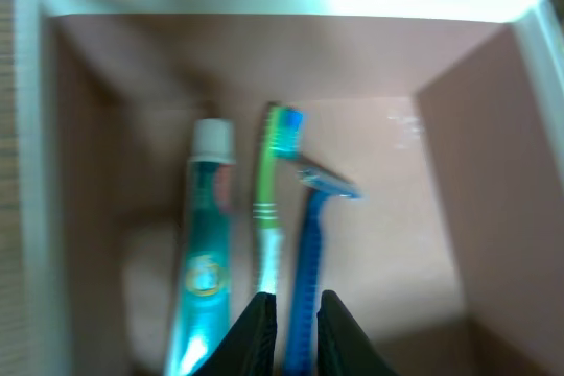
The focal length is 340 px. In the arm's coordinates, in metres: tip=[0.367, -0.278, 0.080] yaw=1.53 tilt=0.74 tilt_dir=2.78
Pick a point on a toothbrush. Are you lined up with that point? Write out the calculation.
Toothbrush: at (284, 118)
Going straight down, the gripper lands at: (239, 290)
Error right in the picture: about 0.019 m
Error up in the picture: about 0.095 m
Picture right, in the arm's axes = (cos(yaw), sin(yaw)) = (cos(1.53), sin(1.53)) = (0.041, 0.999)
Picture up, in the arm's axes = (-sin(yaw), cos(yaw)) = (-0.999, 0.041)
Move = error right * picture right + error up * picture up = 0.019 * (0.041, 0.999) + 0.095 * (-0.999, 0.041) = (-0.094, 0.023) m
New position = tip + move = (0.367, -0.278) + (-0.094, 0.023) = (0.273, -0.255) m
Length of the move = sqrt((-0.094)^2 + 0.023^2) = 0.097 m
Lined up (within 0.02 m)? 0.097 >= 0.02, so no
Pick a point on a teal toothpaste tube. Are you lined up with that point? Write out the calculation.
Teal toothpaste tube: at (201, 323)
Going straight down, the gripper lands at: (239, 290)
Error right in the picture: about -0.019 m
Error up in the picture: about -0.013 m
Picture right, in the arm's axes = (cos(yaw), sin(yaw)) = (cos(1.53), sin(1.53)) = (0.041, 0.999)
Picture up, in the arm's axes = (-sin(yaw), cos(yaw)) = (-0.999, 0.041)
Move = error right * picture right + error up * picture up = -0.019 * (0.041, 0.999) + (-0.013) * (-0.999, 0.041) = (0.012, -0.020) m
New position = tip + move = (0.367, -0.278) + (0.012, -0.020) = (0.379, -0.298) m
Length of the move = sqrt(0.012^2 + (-0.020)^2) = 0.023 m
Lined up (within 0.02 m)? 0.023 >= 0.02, so no
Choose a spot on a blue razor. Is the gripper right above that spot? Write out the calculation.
Blue razor: at (329, 186)
Going straight down, the gripper lands at: (239, 290)
Error right in the picture: about 0.048 m
Error up in the picture: about 0.058 m
Picture right, in the arm's axes = (cos(yaw), sin(yaw)) = (cos(1.53), sin(1.53)) = (0.041, 0.999)
Picture up, in the arm's axes = (-sin(yaw), cos(yaw)) = (-0.999, 0.041)
Move = error right * picture right + error up * picture up = 0.048 * (0.041, 0.999) + 0.058 * (-0.999, 0.041) = (-0.056, 0.050) m
New position = tip + move = (0.367, -0.278) + (-0.056, 0.050) = (0.311, -0.228) m
Length of the move = sqrt((-0.056)^2 + 0.050^2) = 0.075 m
Lined up (within 0.02 m)? 0.075 >= 0.02, so no
